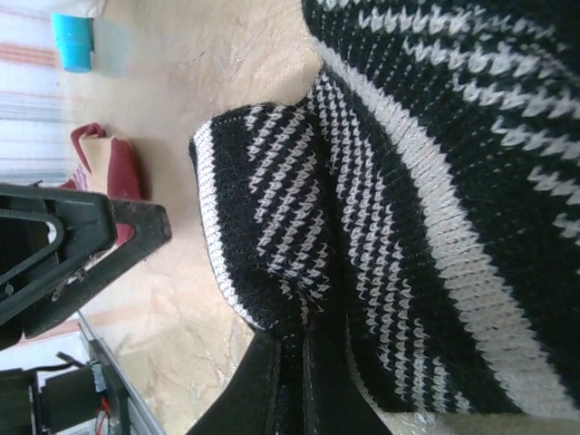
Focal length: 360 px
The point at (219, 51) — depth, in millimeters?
148 millimeters
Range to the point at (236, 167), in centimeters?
8.4 centimeters
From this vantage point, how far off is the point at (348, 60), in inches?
2.6 inches
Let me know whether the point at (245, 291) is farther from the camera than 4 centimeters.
Yes
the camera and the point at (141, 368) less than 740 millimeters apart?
Yes
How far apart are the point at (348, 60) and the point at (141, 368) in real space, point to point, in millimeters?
325 millimeters
